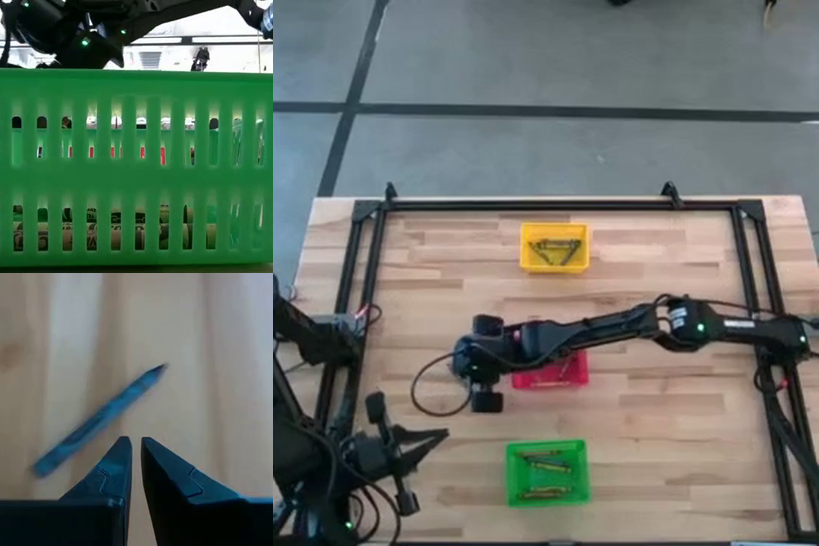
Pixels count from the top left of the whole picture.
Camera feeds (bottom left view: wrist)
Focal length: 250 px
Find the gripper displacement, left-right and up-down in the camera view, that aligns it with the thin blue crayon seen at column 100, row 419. Left: 1.8 centimeters / up: 1.3 centimeters
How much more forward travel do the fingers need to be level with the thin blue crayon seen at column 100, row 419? 0.6 centimeters
